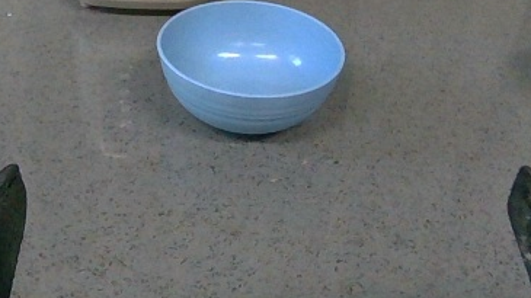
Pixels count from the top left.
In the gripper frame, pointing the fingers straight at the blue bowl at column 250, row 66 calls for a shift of 2.7 cm to the right and 16.8 cm down.
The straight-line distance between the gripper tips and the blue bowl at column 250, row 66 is 37.4 cm.
